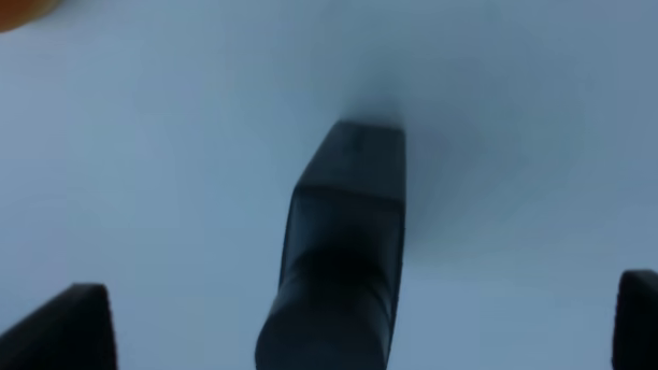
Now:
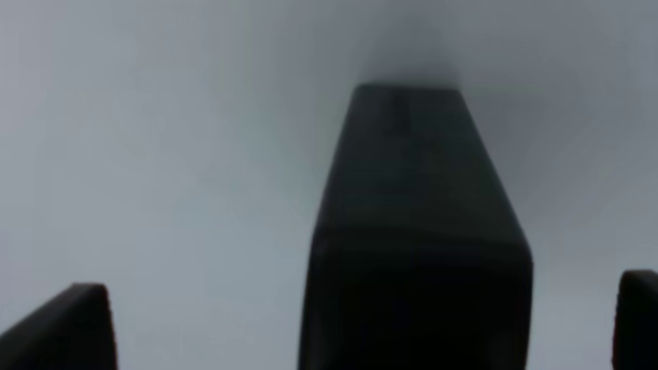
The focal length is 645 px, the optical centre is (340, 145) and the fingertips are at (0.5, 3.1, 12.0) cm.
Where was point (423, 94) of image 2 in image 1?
[377, 130]
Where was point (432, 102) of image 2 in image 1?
[381, 135]
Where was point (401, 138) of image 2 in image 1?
[350, 151]
